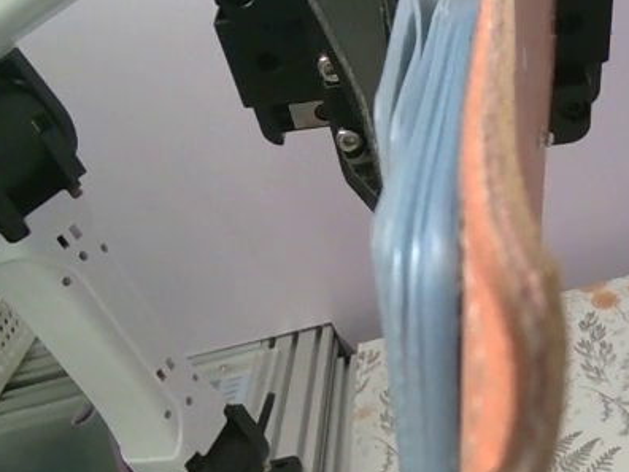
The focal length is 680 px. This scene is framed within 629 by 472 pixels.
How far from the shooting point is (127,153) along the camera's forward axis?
0.758 m

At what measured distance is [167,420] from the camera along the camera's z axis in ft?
1.530

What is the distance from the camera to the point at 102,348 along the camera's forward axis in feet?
1.444

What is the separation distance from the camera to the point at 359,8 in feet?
0.469

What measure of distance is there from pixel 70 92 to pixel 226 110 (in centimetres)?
14.9

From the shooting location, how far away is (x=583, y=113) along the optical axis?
0.181 meters

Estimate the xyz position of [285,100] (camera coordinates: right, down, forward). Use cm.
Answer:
(-0.7, -3.7, 19.4)

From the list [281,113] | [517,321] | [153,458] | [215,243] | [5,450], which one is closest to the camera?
[517,321]

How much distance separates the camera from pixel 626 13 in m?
0.620

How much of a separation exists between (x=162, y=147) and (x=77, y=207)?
32.4 centimetres

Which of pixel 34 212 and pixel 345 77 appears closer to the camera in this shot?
pixel 345 77

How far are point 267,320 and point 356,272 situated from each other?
0.421 ft

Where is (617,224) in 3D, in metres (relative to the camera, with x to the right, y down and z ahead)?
(0.339, -0.014, 0.723)

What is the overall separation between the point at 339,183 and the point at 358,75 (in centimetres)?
60.8

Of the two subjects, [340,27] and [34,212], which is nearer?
[340,27]

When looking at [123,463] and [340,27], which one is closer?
[340,27]

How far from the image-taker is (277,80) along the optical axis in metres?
0.189

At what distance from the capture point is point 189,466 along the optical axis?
0.480 m

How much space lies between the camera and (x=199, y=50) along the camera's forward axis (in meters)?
0.694

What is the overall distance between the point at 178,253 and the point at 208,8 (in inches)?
10.83

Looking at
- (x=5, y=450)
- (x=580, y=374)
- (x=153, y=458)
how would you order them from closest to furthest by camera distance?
(x=153, y=458) < (x=580, y=374) < (x=5, y=450)

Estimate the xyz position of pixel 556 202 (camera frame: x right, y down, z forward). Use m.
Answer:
(0.266, -0.038, 0.721)

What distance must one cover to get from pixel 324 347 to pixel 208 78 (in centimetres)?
31.7
